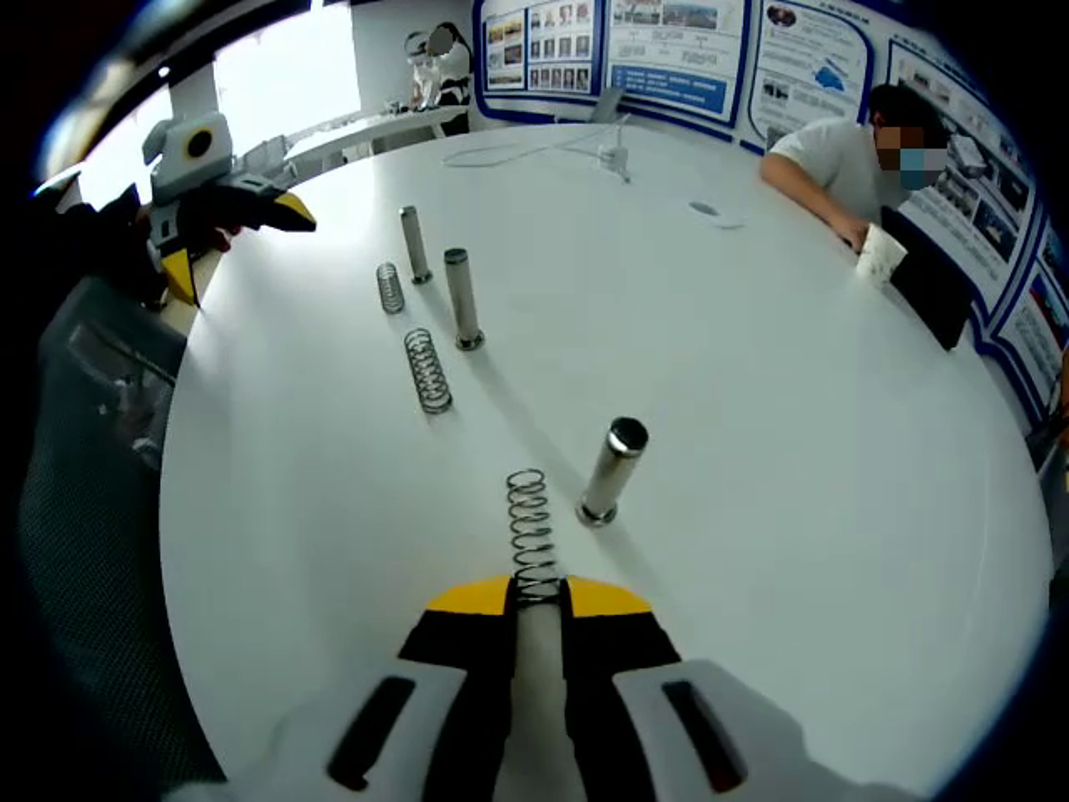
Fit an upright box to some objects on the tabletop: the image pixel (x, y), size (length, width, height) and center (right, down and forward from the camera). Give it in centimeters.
silver metal pin: [627, 440], [1.2, 1.2, 5.9], [2.5, 2.8, 11.4] cm

